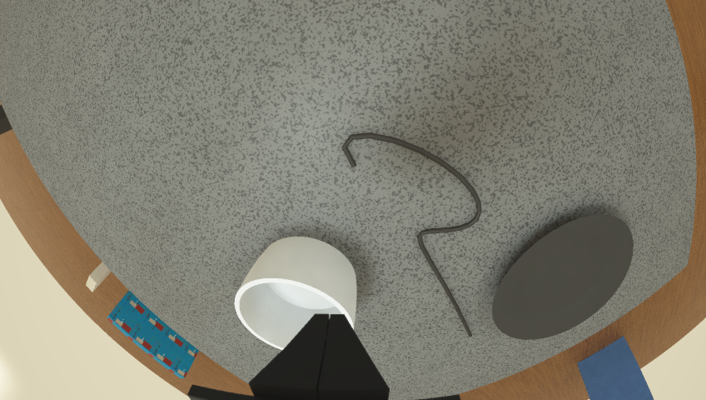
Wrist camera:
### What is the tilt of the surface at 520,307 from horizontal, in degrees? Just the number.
22

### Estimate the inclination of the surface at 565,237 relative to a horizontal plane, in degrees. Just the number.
16

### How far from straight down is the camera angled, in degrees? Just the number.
29

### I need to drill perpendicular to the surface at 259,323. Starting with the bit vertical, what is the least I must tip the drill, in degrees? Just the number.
89

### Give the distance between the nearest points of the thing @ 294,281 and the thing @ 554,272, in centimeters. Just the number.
14.8

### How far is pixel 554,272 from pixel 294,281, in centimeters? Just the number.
28.2

